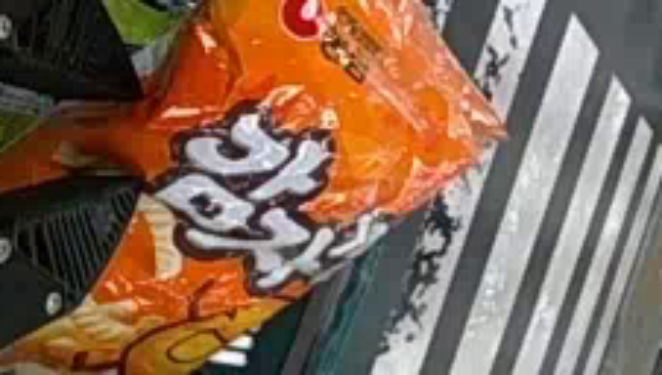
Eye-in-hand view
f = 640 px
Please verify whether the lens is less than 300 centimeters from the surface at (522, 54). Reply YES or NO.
YES
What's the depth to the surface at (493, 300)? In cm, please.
313.3 centimeters, roughly.
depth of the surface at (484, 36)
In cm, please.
The camera is 228.8 centimeters from the surface at (484, 36).
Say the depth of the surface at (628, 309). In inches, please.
Estimated at 234.4 inches.
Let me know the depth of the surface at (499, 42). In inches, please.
Approximately 94.5 inches.
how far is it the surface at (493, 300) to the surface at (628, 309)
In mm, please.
I get 3483 millimeters.
